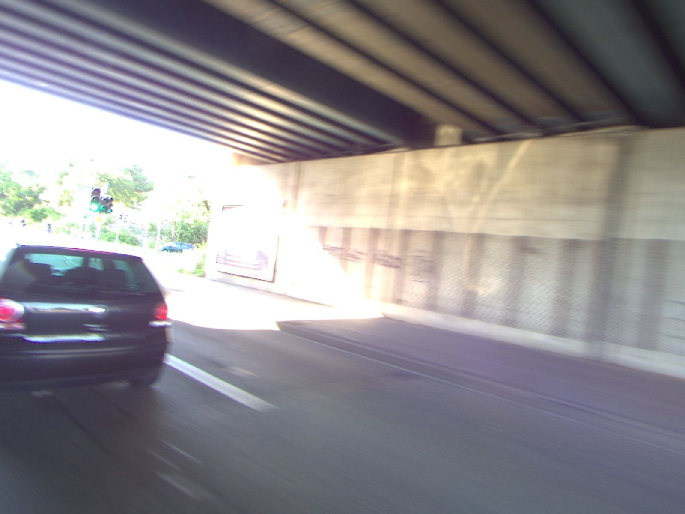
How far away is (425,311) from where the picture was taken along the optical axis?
36.3 feet

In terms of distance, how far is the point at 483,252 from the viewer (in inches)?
400

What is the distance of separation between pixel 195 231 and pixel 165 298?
6134 cm

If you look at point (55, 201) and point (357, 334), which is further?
point (55, 201)

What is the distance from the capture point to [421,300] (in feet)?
36.6

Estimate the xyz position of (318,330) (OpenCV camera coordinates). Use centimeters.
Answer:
(-49, 148, 883)

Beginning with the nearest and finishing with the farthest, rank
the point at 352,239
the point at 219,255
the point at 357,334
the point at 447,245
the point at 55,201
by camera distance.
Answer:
the point at 357,334
the point at 447,245
the point at 352,239
the point at 219,255
the point at 55,201

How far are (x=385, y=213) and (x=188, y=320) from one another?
6.09 meters

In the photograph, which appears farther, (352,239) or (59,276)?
(352,239)

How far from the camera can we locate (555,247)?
9.06 metres

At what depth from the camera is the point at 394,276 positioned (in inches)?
466

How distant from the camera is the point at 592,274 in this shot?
8559 millimetres

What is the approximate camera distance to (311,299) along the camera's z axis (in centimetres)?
1391

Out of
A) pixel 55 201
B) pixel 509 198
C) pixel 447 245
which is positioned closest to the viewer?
pixel 509 198

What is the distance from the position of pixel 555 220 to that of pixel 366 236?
5.26 m

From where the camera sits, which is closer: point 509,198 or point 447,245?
point 509,198

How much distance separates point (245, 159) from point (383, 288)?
31.4ft

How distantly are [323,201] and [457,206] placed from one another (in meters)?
4.77

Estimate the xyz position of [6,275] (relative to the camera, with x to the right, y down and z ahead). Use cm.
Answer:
(-255, 14, 326)

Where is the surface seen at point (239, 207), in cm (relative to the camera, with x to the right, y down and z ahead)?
(-409, -187, 1694)

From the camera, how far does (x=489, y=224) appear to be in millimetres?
10118

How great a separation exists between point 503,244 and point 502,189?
4.14 feet

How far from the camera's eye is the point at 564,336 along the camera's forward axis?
8787 mm
